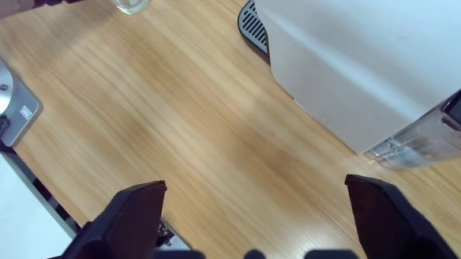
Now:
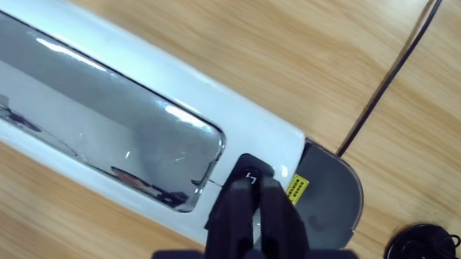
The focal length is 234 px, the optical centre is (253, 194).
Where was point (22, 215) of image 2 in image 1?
[144, 117]
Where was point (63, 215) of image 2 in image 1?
[182, 126]
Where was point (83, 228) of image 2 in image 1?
[196, 142]
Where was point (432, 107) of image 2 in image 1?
out of view
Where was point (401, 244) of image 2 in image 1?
out of view
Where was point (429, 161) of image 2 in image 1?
out of view
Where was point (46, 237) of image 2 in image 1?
[159, 143]
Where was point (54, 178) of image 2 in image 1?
[187, 90]
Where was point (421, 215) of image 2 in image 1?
out of view
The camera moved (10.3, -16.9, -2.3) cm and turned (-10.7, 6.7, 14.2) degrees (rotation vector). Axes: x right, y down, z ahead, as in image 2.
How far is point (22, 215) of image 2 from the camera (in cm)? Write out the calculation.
Same point in image 1: (144, 117)
Lens distortion: too large to triangulate
Depth by eye ≈ 35.0 cm
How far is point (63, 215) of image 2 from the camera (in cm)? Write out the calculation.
Same point in image 1: (182, 126)
Lens distortion: small
Corrected for the turn = (182, 126) rotated by (10.7, -6.7, -14.2) degrees = (122, 97)
Disparity in y = 97 - 215 = -118 px
Pixels from centre = 97 - 194 = -97 px
Depth = (focal length * move down - pixels from centre * move ahead) / disparity = (234 * (-16.9) - (-97) * (-2.3)) / (-118) = (-3954.6 - 223.1) / (-118) = -4177.7 / (-118) = 35.4 cm
